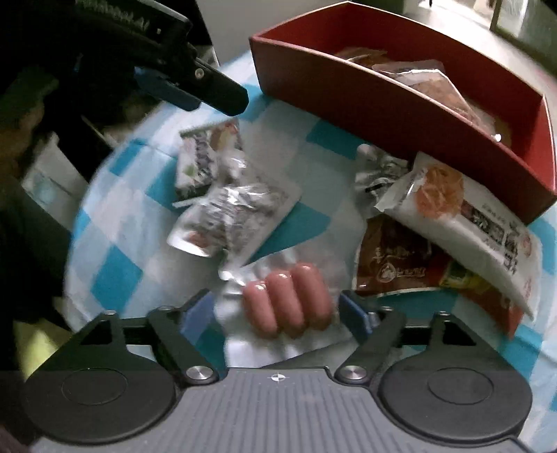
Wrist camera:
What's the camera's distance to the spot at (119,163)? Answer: It's roughly 10.1 inches from the lens.
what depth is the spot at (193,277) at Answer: I'd say 7.3 inches.
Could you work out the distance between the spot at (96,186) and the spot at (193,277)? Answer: Somewhere around 7.5 inches.
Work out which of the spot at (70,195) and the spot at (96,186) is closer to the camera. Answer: Should be the spot at (96,186).
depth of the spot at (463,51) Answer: 7.1 inches.
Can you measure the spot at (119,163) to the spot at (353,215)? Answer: ~10.4 inches
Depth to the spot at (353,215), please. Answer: The depth is 7.2 inches.
